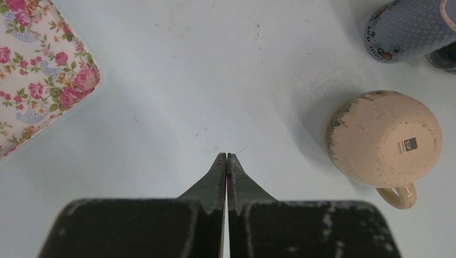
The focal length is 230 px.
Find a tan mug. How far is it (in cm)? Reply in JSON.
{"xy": [384, 131], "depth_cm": 20.3}
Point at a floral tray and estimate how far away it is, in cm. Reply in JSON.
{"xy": [49, 72], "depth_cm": 27.4}
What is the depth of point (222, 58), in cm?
27.8
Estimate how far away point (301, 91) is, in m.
0.284
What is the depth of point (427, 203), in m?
0.306
